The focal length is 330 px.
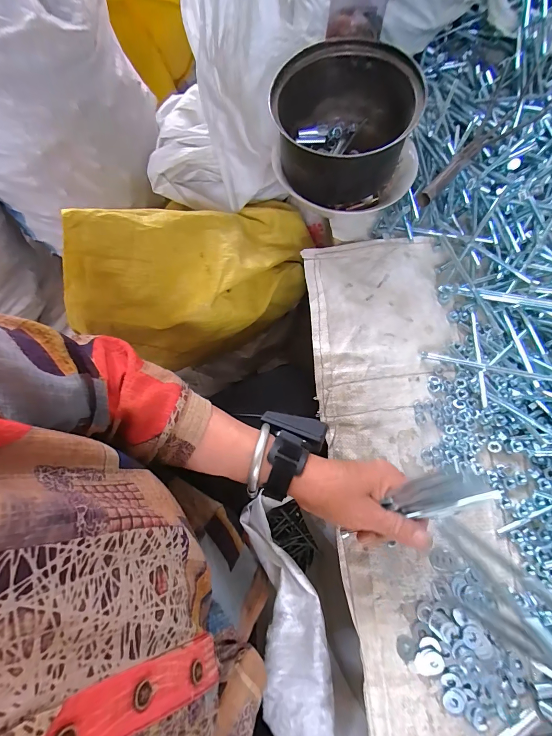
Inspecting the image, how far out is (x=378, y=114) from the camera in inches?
18.48

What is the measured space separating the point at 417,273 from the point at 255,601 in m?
0.462

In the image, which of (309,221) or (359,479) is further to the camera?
(309,221)

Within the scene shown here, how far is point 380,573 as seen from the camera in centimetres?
33.9

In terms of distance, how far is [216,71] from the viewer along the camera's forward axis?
1.451 ft

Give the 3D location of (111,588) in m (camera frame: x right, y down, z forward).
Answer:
(-0.102, 0.136, 0.202)

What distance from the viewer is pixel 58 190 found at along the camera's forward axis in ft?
1.430

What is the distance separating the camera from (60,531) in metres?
0.178

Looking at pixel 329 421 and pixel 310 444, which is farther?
pixel 329 421

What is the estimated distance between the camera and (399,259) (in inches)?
17.72

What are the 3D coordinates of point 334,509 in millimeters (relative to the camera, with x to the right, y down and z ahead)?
(53, 126, 292)

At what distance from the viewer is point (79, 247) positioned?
35.5 cm

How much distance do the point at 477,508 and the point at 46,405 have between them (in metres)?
0.420

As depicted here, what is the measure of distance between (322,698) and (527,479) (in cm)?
32.6

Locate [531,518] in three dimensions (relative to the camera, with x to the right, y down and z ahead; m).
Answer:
(0.272, 0.161, 0.348)

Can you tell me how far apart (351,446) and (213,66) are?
528mm

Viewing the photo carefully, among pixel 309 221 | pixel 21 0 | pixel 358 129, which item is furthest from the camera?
pixel 309 221

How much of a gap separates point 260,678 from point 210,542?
0.470 ft

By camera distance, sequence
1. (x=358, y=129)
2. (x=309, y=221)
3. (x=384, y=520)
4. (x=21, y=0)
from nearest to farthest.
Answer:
(x=384, y=520) → (x=21, y=0) → (x=358, y=129) → (x=309, y=221)

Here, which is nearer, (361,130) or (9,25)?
(9,25)

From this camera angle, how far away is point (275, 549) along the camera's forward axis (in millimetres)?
396

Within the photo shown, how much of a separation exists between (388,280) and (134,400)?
1.137 feet

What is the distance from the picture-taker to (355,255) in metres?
0.461
